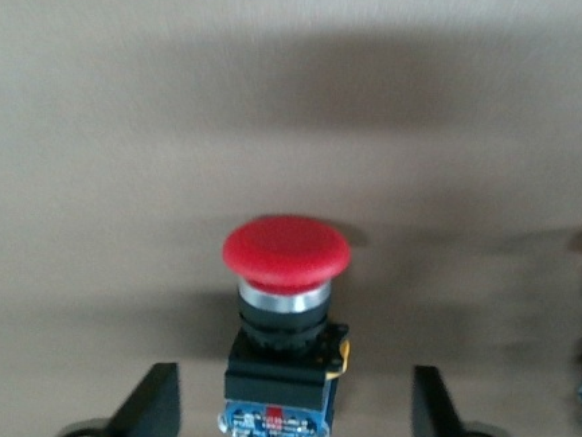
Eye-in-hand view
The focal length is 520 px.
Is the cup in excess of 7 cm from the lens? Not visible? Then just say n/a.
n/a
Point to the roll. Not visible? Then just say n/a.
n/a
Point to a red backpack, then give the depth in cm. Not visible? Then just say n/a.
n/a
